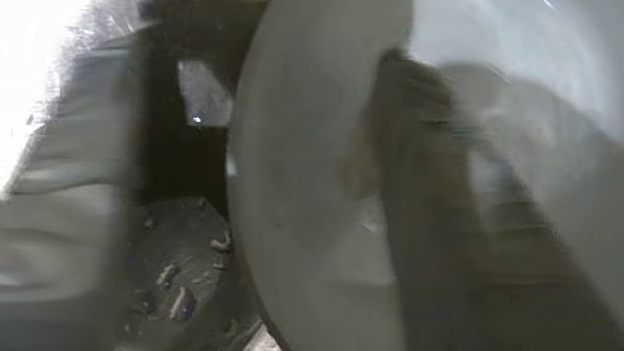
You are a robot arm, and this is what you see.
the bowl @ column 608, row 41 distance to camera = 16.0cm.
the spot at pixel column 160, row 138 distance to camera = 15.5cm.
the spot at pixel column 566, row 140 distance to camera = 16.8cm.
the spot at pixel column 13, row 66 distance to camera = 14.0cm.
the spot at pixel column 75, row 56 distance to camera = 14.4cm.
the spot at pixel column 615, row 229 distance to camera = 16.6cm.
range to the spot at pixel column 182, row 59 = 15.2cm.
